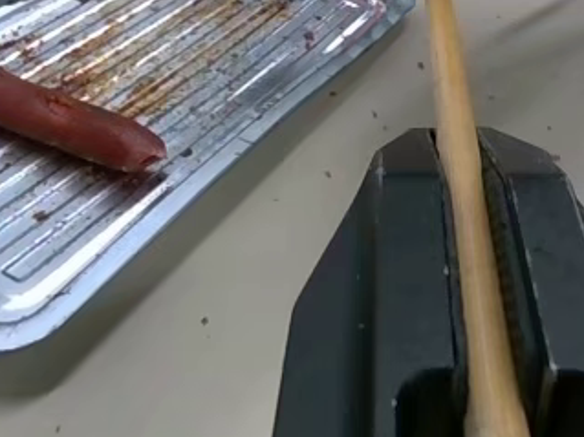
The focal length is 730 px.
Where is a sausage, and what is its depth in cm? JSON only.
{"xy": [41, 114], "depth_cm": 22.5}
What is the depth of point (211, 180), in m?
0.221
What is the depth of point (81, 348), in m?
0.180
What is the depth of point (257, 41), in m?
0.299
